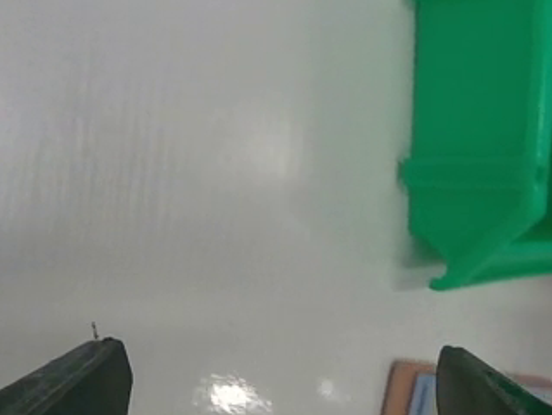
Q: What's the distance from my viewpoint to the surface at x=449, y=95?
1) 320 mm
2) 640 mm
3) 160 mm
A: 1
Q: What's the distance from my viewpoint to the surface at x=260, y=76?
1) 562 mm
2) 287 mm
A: 2
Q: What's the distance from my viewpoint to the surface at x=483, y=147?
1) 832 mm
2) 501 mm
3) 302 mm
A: 3
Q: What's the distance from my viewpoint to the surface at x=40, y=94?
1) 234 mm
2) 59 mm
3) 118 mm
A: 1
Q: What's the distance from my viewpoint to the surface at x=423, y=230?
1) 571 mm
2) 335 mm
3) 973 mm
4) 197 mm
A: 2
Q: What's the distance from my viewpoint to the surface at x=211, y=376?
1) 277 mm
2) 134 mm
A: 1
